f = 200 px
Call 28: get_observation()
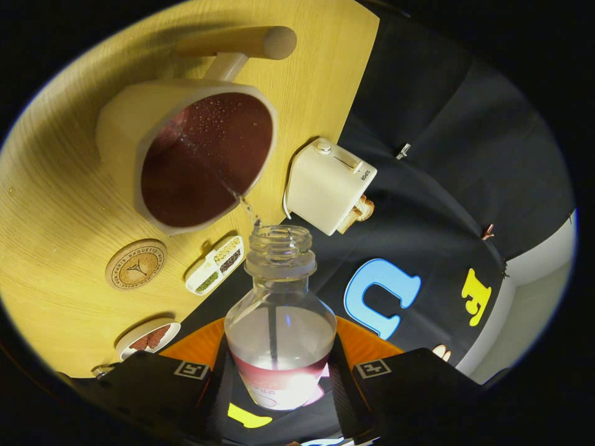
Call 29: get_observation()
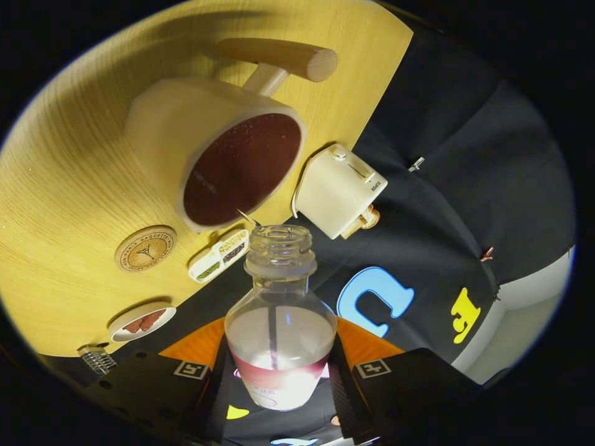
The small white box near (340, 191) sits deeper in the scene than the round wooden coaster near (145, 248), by 19.4 centimeters.
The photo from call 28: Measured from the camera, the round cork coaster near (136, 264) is 17.6 centimeters away.
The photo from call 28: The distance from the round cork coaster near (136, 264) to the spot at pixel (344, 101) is 58.1 centimeters.
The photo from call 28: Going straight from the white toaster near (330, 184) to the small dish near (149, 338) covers 49.5 centimeters.
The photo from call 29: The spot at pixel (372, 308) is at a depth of 65.1 centimeters.
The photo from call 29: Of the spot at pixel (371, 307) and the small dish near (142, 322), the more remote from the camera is the spot at pixel (371, 307).
